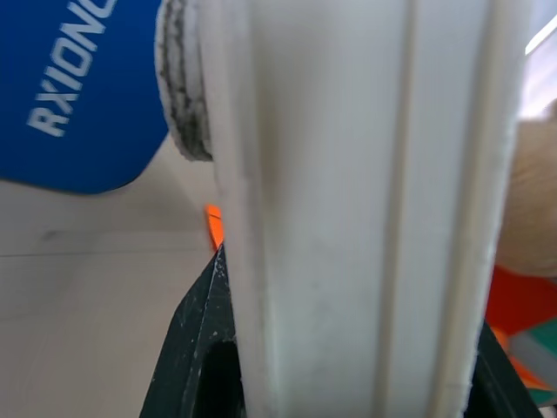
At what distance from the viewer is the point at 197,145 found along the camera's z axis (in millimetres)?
61

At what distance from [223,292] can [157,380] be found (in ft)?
0.063

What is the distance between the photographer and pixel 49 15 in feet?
0.558

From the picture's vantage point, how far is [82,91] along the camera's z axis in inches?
7.97

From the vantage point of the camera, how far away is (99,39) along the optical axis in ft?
0.615

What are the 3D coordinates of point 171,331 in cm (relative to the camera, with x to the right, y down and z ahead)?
(-2.0, 2.3, 6.5)

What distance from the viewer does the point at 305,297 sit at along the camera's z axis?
57 mm

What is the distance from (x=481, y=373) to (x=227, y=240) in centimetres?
5.3

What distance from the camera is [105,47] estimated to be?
0.628ft

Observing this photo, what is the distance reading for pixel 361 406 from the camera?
0.062 m

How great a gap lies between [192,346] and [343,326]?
0.088 ft

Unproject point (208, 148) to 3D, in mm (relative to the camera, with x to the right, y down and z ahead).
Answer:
(-12, -11, 61)

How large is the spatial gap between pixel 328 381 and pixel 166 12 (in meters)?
0.069

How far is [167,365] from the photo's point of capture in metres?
0.060

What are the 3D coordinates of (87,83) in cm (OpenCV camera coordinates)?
(-11.3, -7.5, 20.1)

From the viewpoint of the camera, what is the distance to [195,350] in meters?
0.060

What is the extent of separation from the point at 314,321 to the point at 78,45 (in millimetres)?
204
